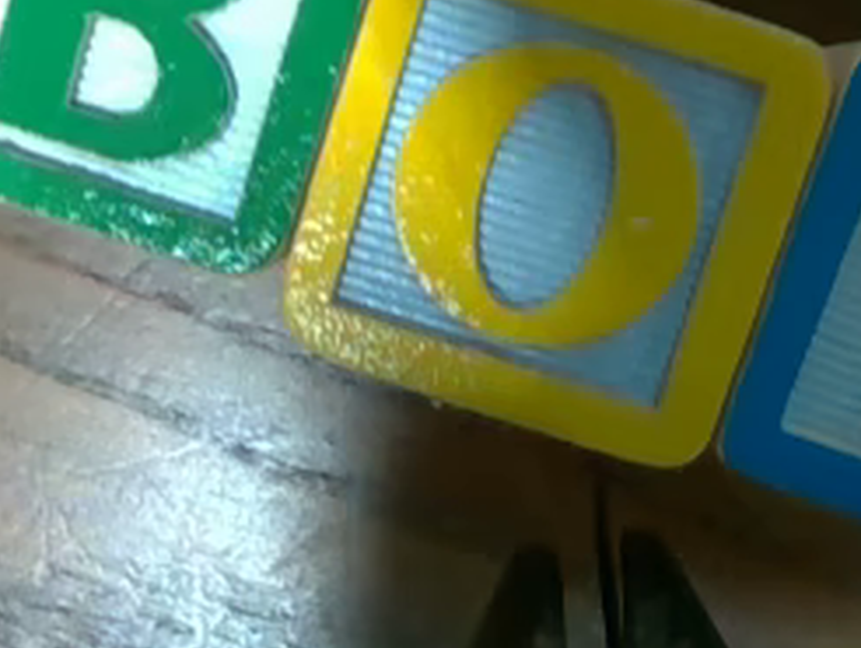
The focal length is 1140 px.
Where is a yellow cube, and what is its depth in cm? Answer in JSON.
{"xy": [582, 120], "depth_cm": 7.2}
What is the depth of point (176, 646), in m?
0.11
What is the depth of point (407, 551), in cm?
10.7
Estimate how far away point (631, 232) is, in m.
0.07
